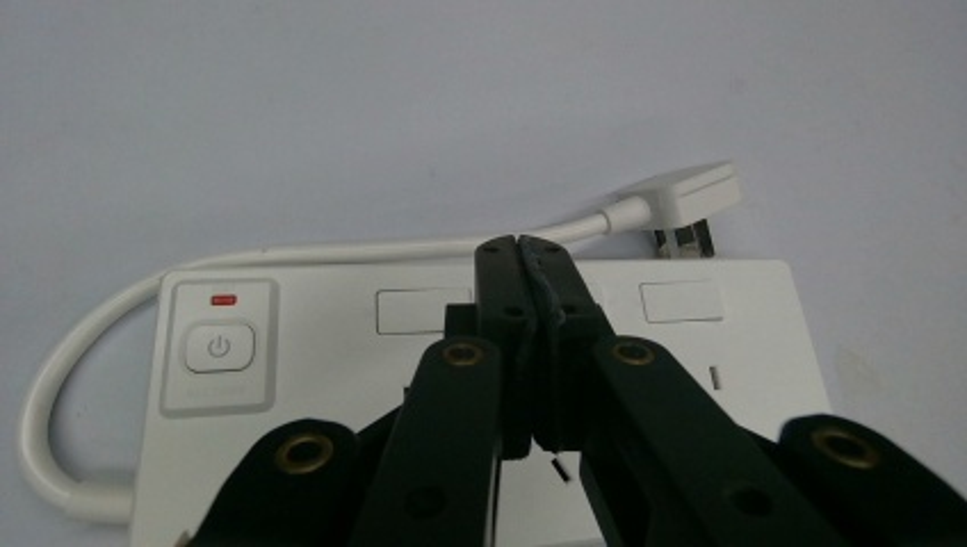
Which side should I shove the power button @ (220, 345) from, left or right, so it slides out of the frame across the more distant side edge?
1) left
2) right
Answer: 1
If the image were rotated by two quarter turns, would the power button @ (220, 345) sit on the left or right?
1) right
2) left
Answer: 1
